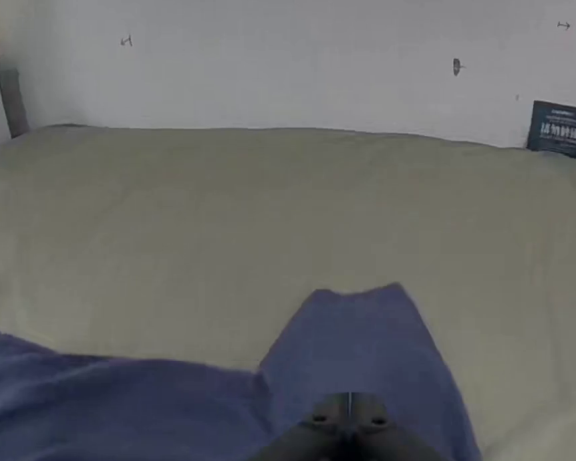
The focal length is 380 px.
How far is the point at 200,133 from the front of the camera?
1.00m

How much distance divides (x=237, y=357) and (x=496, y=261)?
1.103 ft

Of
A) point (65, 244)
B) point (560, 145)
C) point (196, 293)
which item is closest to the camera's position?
point (196, 293)

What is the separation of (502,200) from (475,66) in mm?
450

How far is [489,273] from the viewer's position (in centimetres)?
41.7

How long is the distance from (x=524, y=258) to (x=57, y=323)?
0.59m

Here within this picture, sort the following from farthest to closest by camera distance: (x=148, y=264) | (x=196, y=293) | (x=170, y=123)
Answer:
(x=170, y=123) > (x=148, y=264) > (x=196, y=293)

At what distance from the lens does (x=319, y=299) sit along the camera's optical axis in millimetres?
402

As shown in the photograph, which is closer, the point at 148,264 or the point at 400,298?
the point at 400,298

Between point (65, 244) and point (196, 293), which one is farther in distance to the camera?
point (65, 244)

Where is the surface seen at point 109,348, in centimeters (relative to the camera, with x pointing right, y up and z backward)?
(-19.1, -12.1, -36.5)

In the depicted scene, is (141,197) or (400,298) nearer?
(400,298)

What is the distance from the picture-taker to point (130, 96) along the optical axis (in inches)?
45.37

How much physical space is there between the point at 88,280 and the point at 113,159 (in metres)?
0.50

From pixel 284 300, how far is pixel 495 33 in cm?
83.5

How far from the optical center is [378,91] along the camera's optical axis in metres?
0.93

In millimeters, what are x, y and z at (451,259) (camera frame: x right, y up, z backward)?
(206, -37, -449)

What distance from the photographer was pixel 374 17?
0.83 m

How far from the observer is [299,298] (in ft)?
1.36

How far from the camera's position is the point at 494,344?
1.068 feet

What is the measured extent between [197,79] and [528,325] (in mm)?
1045

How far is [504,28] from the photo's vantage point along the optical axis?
745 mm

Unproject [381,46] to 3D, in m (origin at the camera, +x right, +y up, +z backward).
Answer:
(0.223, 0.467, -0.867)
